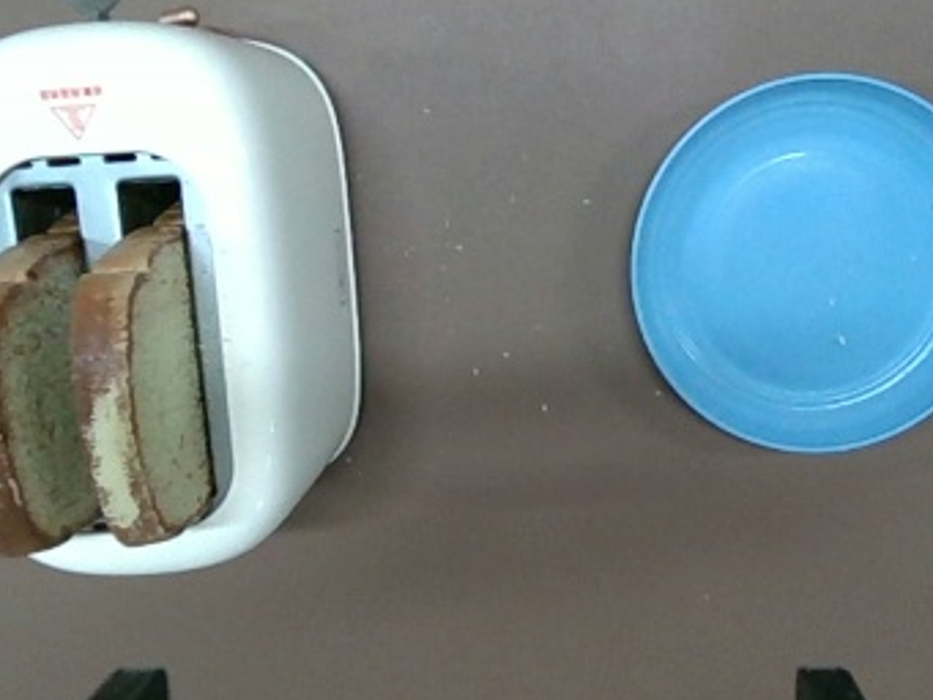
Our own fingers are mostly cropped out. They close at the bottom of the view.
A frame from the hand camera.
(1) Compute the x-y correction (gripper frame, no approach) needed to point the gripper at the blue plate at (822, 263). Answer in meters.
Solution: 0.153 meters to the right and 0.041 meters up
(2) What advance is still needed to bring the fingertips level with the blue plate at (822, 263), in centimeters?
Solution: Around 40.6 centimeters
